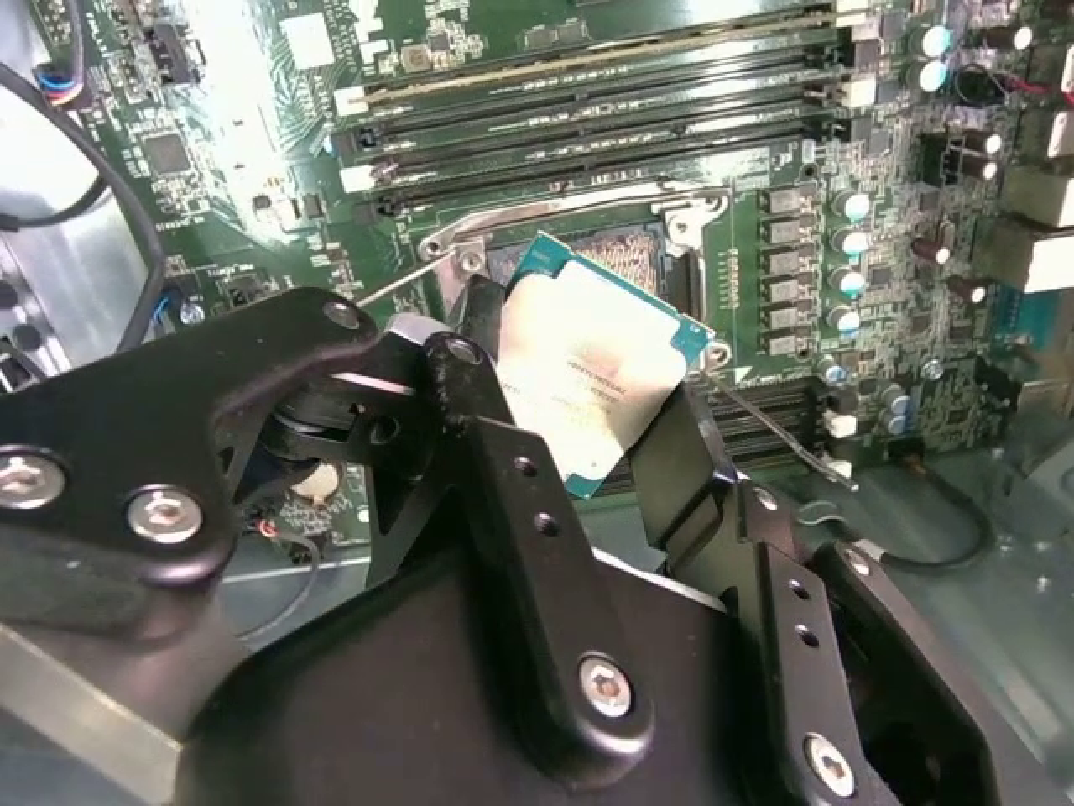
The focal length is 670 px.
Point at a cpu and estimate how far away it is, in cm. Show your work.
Position in the image: (596, 378)
Edges: (504, 304), (652, 420)
Apparent span = √((652 - 504)² + (420 - 304)²) = 188 px
Actual span ≈ 4.3 cm
Depth = focal length × actual span / apparent span = 670 × 4.3 / 188 = 15.3 cm
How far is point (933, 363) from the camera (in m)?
0.252
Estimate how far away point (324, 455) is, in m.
0.103
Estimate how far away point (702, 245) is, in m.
0.225
